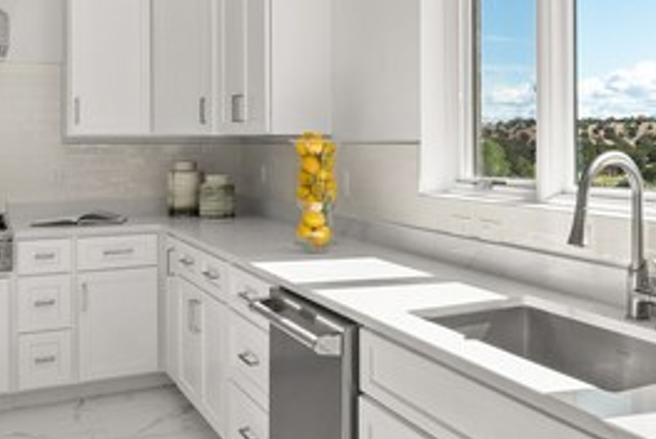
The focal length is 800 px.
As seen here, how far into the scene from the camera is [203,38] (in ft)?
13.7

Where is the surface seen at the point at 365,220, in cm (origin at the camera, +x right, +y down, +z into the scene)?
(17, 0, 338)

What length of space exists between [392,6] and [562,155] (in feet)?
3.43

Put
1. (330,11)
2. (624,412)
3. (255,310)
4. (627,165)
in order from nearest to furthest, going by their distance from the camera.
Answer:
(624,412)
(627,165)
(255,310)
(330,11)

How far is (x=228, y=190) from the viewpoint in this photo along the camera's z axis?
4475 mm

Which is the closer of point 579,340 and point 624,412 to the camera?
point 624,412

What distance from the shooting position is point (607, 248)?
80.9 inches

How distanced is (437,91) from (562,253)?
94 centimetres

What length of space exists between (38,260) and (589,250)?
2775mm

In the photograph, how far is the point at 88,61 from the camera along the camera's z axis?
425 centimetres

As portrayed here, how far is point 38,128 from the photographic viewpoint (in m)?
4.51

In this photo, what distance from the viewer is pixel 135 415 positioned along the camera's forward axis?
3.96 metres

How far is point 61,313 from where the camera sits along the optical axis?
4049 millimetres

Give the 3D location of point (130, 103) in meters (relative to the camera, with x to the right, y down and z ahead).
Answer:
(-1.04, -0.63, 4.35)

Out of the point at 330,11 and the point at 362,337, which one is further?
the point at 330,11

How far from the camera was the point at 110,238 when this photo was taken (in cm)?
410

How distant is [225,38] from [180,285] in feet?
4.00

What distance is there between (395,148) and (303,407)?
3.92 ft

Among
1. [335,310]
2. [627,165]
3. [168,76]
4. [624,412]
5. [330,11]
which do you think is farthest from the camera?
[168,76]

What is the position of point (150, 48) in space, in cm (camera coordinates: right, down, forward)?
(-94, -93, 433)

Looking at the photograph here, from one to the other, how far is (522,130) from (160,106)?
7.61ft

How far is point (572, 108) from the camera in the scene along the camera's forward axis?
2.39m
